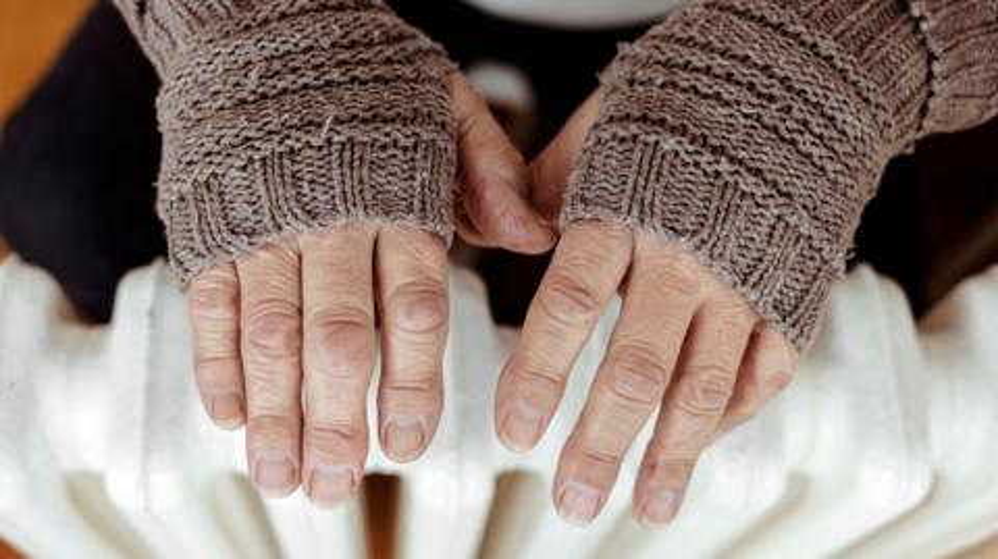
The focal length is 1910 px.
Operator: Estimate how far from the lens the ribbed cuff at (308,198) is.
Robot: 0.606 m
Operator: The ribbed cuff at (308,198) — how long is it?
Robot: 0.093 m
